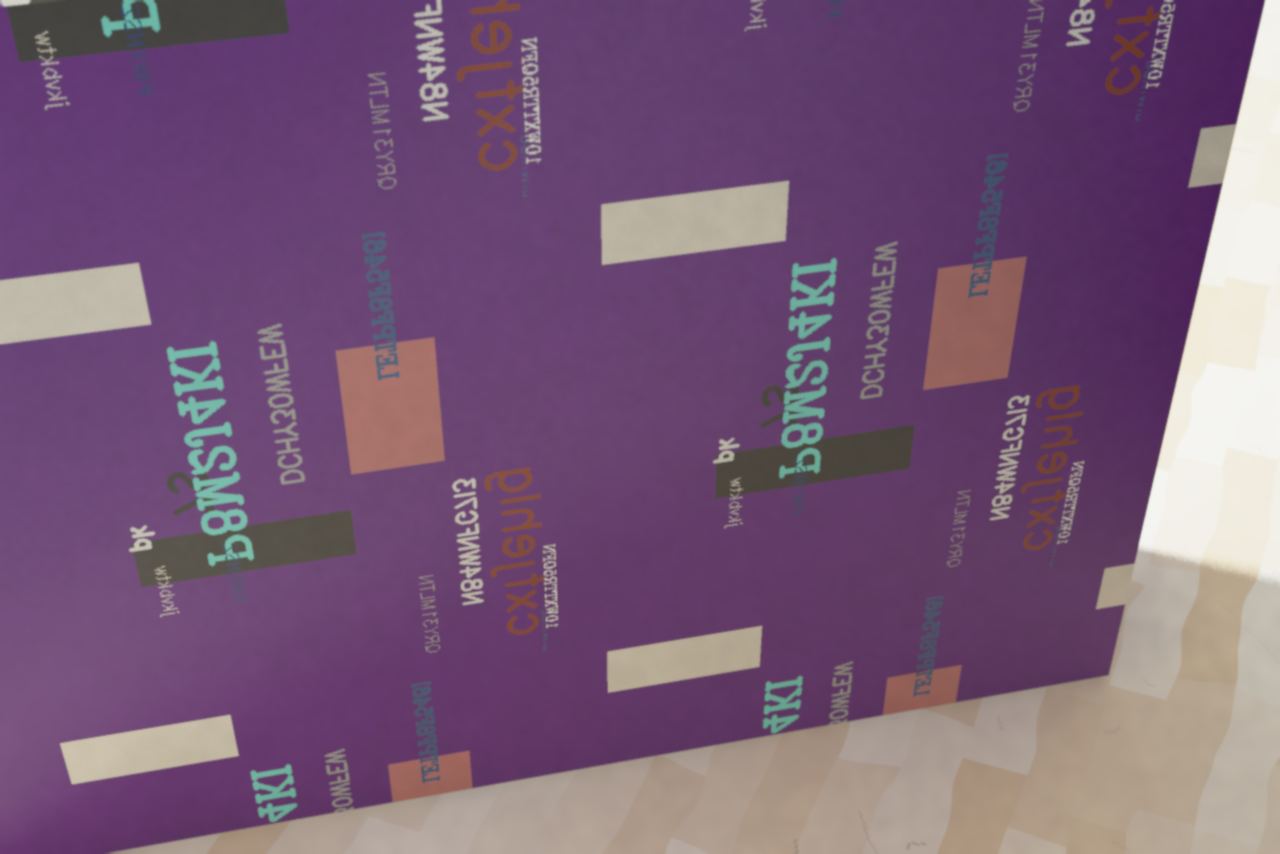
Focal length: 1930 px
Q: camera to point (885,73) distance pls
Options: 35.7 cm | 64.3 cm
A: 35.7 cm
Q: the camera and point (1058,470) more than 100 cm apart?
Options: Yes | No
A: No
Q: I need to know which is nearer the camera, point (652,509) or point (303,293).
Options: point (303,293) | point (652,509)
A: point (303,293)
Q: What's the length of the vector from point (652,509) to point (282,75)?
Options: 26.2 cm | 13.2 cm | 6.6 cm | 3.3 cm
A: 13.2 cm
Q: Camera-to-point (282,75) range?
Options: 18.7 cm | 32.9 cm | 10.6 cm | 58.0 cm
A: 32.9 cm
